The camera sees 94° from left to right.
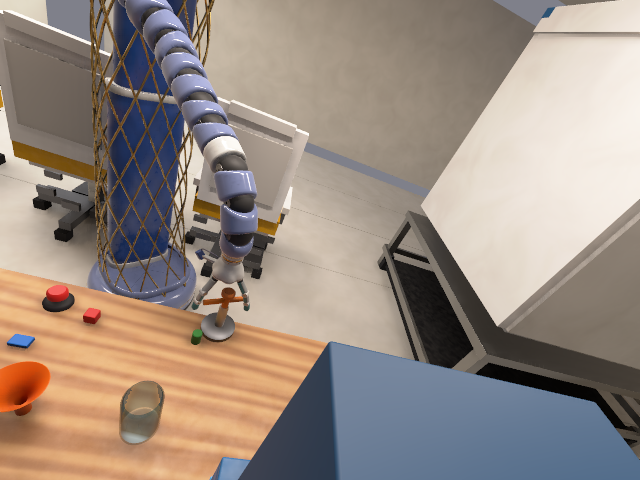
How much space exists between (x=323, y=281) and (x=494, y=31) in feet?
17.026

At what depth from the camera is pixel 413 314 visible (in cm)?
257.9

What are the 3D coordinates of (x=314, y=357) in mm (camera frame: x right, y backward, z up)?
(-19, -1002, -396)

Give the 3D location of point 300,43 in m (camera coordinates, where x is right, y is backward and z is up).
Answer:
(-0.320, -4.870, 3.223)

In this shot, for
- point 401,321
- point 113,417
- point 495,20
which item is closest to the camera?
point 113,417

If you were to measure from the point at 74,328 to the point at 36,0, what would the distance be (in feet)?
14.997

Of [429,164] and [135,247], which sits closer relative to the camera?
[135,247]

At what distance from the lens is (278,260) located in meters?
2.648

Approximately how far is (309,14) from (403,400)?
18.987 ft

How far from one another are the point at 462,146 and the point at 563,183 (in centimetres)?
101.5

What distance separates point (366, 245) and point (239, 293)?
5.730ft

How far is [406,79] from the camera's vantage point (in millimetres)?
5211

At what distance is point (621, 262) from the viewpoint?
4.392 ft

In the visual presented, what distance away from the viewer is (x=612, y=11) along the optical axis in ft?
4.907

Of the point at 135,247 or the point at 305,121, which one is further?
the point at 305,121

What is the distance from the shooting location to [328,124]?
5.612m

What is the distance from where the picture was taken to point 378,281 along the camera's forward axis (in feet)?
9.793

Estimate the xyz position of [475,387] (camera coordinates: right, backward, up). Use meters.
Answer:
(0.085, -0.163, -0.081)

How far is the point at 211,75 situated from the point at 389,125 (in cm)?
329.8

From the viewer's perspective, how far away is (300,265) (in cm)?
271.1

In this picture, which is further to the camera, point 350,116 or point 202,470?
point 350,116

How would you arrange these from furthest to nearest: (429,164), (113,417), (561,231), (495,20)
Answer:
(429,164) > (495,20) > (561,231) > (113,417)

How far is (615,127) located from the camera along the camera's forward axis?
1338 mm
